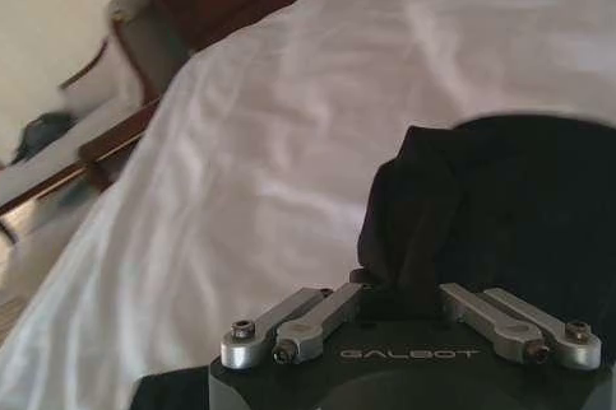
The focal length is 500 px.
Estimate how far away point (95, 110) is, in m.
3.621
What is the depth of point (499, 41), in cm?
63.1
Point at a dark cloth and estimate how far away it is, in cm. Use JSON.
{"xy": [51, 125], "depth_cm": 346.7}
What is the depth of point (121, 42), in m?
2.769
